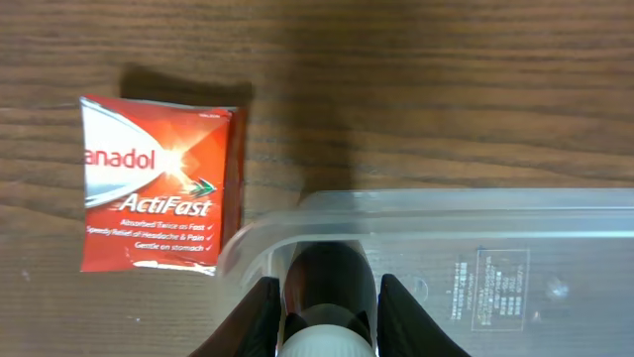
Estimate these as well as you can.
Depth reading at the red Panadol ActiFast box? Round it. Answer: 14 cm.
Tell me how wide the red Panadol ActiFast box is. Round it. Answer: 6 cm.
